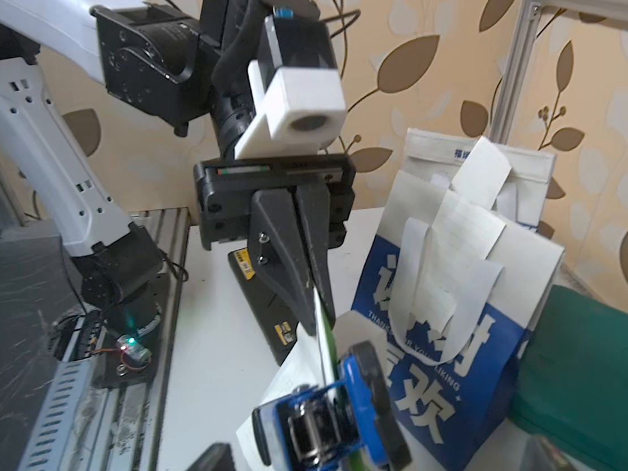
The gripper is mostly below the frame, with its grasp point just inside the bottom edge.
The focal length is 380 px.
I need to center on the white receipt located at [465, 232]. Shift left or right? Right.
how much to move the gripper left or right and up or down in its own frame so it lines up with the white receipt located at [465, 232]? 9.5 centimetres right; 7.3 centimetres down.
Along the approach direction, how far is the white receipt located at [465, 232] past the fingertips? 29.7 centimetres.
